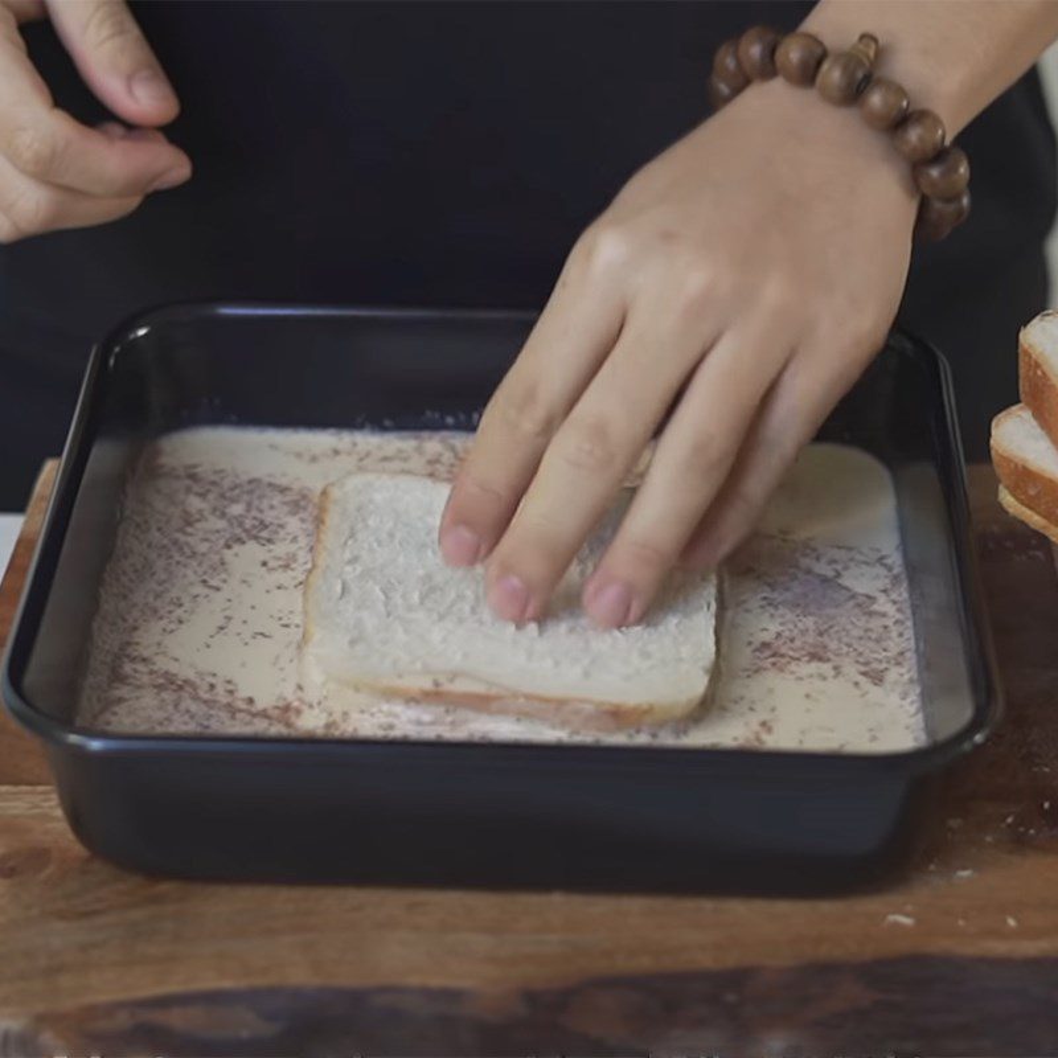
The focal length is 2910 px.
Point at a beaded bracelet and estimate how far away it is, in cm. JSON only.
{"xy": [873, 107], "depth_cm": 76.7}
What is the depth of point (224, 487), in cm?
86.8
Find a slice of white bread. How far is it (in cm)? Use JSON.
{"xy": [472, 648], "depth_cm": 78.0}
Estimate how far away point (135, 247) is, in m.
0.927
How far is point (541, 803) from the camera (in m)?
0.710
